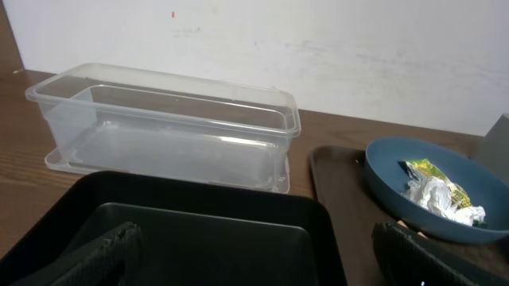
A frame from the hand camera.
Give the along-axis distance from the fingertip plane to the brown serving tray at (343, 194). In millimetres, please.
233 millimetres forward.
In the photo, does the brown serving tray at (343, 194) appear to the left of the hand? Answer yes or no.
no
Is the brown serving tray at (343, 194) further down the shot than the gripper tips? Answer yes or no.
No.
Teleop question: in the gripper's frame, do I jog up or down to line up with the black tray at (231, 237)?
Move the gripper down.
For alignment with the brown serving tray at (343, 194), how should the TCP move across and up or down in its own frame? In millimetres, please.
Shift 128 millimetres right and 159 millimetres down.
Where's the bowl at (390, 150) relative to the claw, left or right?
Confirmed: right.
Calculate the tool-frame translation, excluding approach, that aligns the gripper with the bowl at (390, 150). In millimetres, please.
The gripper should go 231 millimetres right and 134 millimetres down.
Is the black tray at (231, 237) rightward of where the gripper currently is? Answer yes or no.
no
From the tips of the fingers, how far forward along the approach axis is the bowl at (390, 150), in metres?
The bowl at (390, 150) is 0.323 metres ahead.
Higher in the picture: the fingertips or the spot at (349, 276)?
In the picture, the fingertips appear higher than the spot at (349, 276).
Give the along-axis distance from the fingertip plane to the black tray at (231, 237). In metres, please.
Around 0.140 metres forward.
